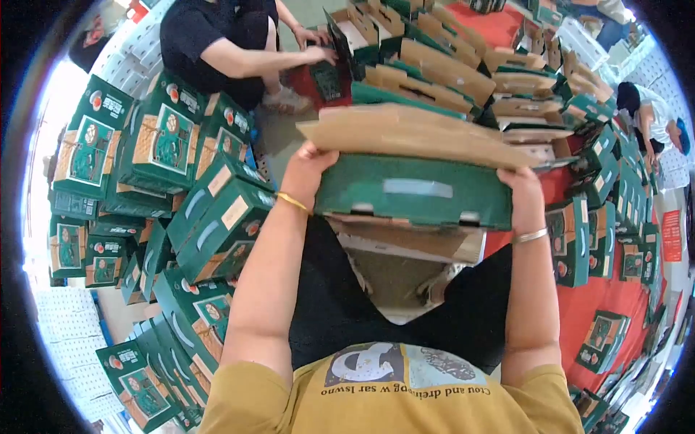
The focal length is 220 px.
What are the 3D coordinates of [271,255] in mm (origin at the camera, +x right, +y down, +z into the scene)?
(-122, 45, 275)

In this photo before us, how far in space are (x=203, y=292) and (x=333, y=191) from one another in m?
0.514

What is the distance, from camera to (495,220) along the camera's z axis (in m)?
0.306

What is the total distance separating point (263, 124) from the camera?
815 millimetres

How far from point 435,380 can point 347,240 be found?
1.301ft

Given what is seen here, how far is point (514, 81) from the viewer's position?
510 mm

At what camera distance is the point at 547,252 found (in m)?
0.240

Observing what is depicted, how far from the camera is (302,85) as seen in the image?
777 mm

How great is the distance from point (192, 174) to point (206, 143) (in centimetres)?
10.2

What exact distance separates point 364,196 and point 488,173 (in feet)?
0.674

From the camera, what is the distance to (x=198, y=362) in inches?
14.41

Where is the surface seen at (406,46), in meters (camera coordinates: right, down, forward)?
(0.133, -0.558, 0.545)

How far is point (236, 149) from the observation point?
66.4 cm

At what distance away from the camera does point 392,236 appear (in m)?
0.515

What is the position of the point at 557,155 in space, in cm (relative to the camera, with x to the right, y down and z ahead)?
(69.5, -23.8, 55.5)

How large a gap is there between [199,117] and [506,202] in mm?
812

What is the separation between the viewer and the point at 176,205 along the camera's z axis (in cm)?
48.7

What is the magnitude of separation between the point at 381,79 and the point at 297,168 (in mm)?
444
